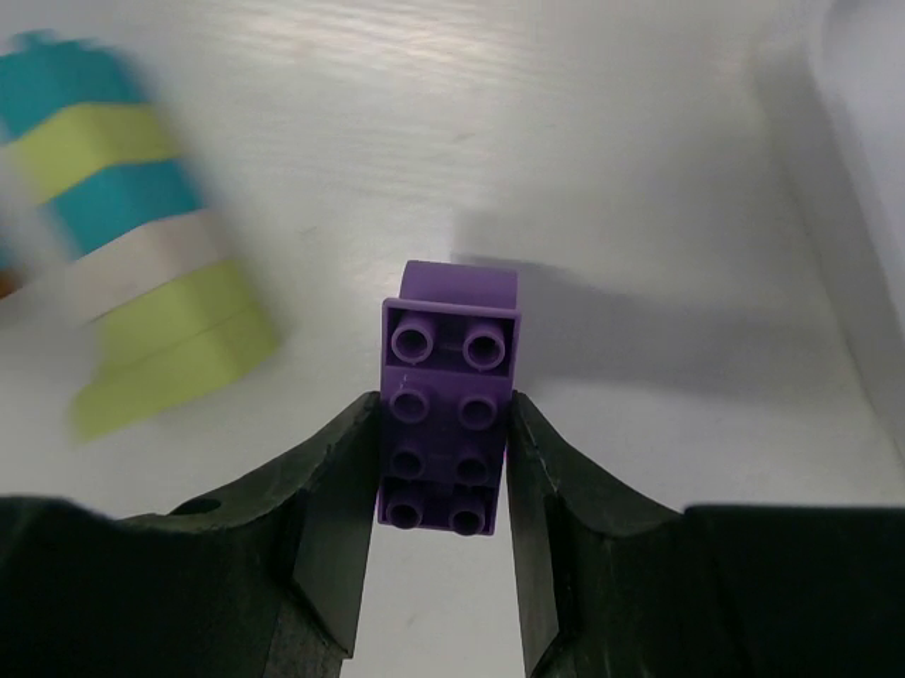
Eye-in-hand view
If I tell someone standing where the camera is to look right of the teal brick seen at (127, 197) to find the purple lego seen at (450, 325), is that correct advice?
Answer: Yes
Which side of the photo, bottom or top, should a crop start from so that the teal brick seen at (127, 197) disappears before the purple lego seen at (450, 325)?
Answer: Top
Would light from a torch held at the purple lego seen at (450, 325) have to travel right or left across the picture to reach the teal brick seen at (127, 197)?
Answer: Left
